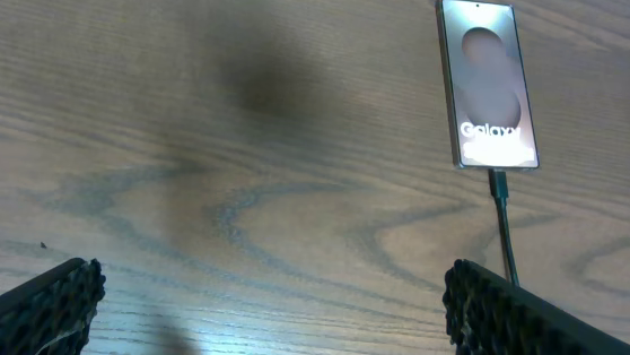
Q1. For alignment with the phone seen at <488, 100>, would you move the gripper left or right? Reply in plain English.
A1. Compared with the jaws, the phone seen at <488, 100> is off to the right.

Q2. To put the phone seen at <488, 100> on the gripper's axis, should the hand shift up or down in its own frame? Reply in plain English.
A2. For pointing at the phone seen at <488, 100>, the required vertical shift in the tool frame is down.

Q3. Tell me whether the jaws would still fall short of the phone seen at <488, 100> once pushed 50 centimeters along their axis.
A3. No.

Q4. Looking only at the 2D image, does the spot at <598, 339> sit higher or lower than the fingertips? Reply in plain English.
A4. The spot at <598, 339> is lower in the 2D image.

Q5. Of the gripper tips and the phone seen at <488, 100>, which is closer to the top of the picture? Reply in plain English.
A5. The phone seen at <488, 100> is closer to the top edge than the gripper tips.

